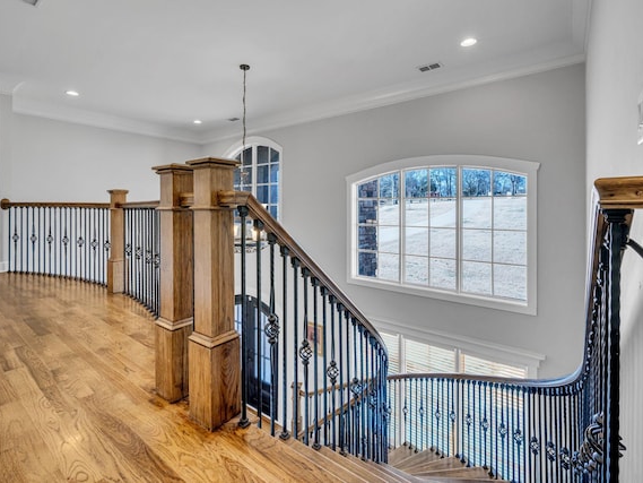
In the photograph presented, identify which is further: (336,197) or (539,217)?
(336,197)

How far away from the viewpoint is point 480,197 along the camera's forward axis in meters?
4.54

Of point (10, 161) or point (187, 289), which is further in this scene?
point (10, 161)

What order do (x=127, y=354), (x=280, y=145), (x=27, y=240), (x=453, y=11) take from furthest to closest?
1. (x=280, y=145)
2. (x=27, y=240)
3. (x=453, y=11)
4. (x=127, y=354)

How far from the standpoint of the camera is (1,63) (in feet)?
14.6

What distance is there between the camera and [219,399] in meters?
1.62

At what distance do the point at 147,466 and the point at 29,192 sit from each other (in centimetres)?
625

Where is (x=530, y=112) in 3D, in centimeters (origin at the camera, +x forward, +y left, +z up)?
(406, -229, 141)

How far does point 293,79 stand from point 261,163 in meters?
2.40

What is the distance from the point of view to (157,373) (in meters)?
1.88

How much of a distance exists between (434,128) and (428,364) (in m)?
3.10

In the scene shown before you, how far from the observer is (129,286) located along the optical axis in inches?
159

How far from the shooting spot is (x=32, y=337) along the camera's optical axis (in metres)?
2.64

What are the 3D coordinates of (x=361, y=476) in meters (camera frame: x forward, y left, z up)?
(1.43, -0.15, -0.91)

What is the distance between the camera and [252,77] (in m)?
4.83

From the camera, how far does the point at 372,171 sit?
212 inches

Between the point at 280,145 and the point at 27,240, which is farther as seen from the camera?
the point at 280,145

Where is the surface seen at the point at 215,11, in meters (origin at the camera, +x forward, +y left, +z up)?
(3.31, 0.95, 2.05)

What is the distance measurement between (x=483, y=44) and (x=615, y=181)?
384cm

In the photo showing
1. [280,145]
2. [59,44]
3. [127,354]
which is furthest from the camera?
[280,145]

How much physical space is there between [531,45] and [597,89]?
1.47m

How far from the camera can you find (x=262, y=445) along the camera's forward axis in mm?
1526

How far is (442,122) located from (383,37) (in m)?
1.43
